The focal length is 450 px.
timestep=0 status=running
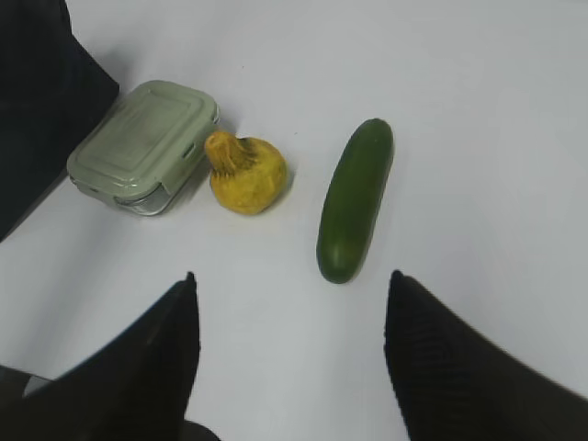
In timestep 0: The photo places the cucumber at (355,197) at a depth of 39.4 centimetres.
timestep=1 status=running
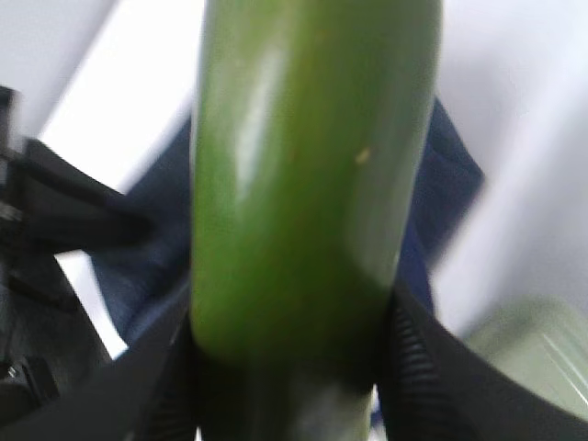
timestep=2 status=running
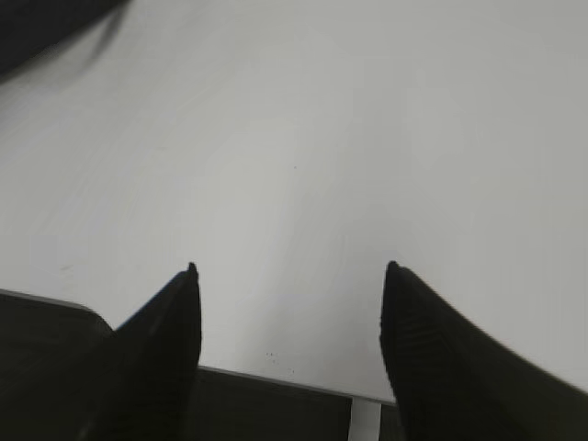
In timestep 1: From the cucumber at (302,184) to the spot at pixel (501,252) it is 31.5 centimetres.
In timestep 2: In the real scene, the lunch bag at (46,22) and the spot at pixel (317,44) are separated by 26.1 centimetres, point to point.
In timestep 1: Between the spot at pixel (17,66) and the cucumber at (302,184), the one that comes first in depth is the cucumber at (302,184).
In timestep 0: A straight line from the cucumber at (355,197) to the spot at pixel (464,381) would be 32.5 centimetres long.
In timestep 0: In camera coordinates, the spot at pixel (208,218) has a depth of 44.7 centimetres.
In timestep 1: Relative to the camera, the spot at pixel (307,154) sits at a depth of 7.2 centimetres.
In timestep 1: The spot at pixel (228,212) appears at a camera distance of 7.7 centimetres.
